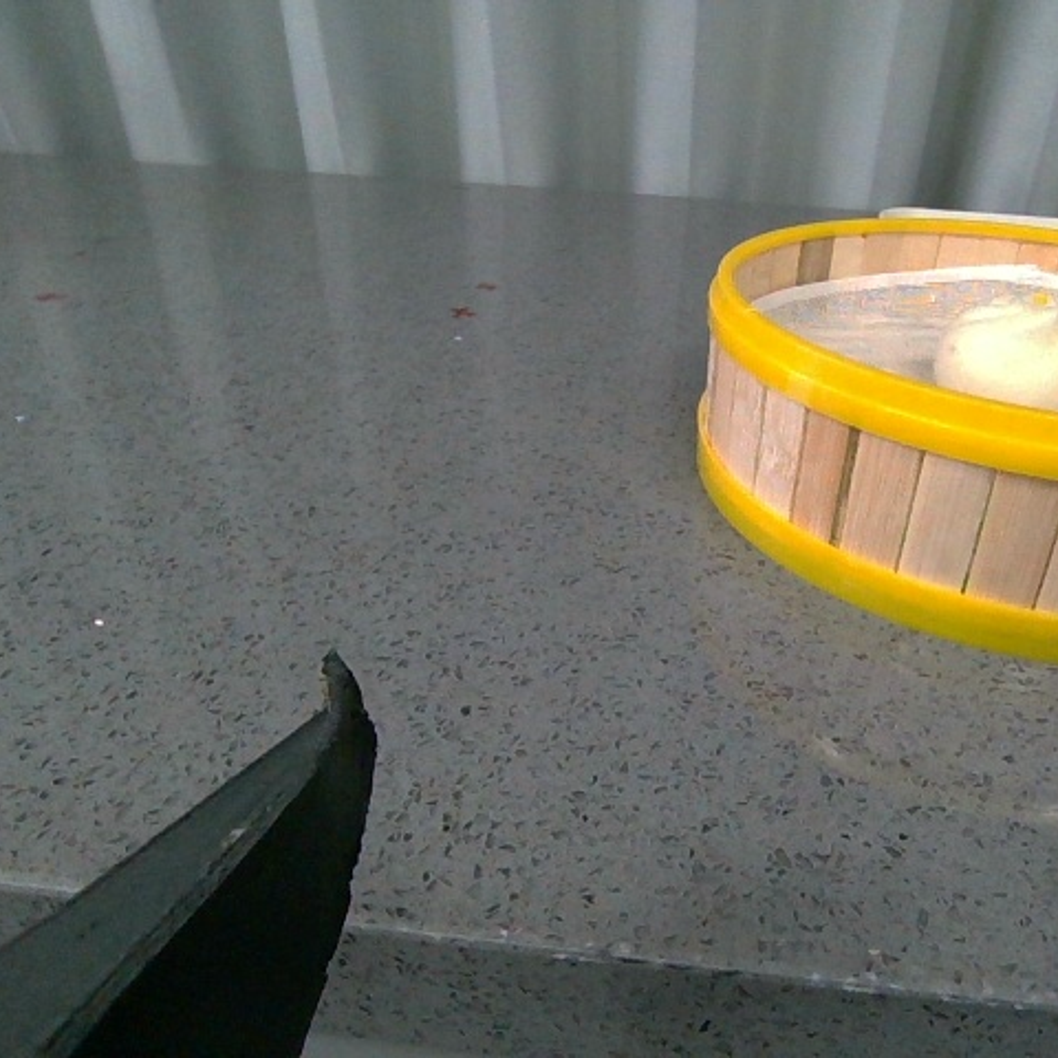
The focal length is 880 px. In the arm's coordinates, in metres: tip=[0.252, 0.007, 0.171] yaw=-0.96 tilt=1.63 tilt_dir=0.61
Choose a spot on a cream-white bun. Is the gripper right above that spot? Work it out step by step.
Cream-white bun: pixel (1034, 351)
Where the gripper would land: below the picture
Offset right in the picture ≈ 0.115 m
Offset up in the picture ≈ 0.194 m
Picture right, in the arm's axes = (cos(yaw), sin(yaw)) = (cos(-0.96), sin(-0.96)) = (0.574, -0.819)
Picture up, in the arm's axes = (-sin(yaw), cos(yaw)) = (0.819, 0.574)
Move = offset right · picture right + offset up · picture up = 0.115 · (0.574, -0.819) + 0.194 · (0.819, 0.574) = (0.225, 0.017) m
New position = tip + move = (0.252, 0.007) + (0.225, 0.017) = (0.477, 0.024) m
Length of the move = √(0.225² + 0.017²) = 0.226 m
Lined up (within 0.02 m)? 0.226 ≥ 0.02, so no
